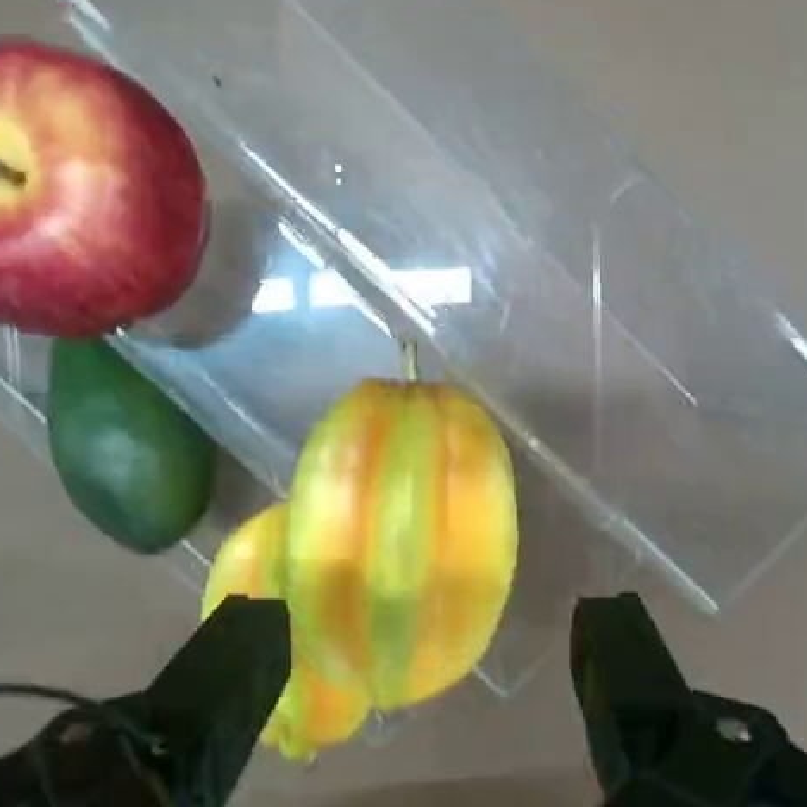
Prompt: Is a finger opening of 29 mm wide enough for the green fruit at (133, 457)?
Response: No.

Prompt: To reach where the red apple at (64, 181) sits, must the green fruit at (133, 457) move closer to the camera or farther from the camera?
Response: Closer.

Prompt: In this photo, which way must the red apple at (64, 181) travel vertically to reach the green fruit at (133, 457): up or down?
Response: Down.

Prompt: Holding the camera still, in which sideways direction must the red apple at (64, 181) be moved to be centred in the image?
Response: Right.

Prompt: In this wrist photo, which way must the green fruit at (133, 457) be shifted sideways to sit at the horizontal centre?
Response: Right.

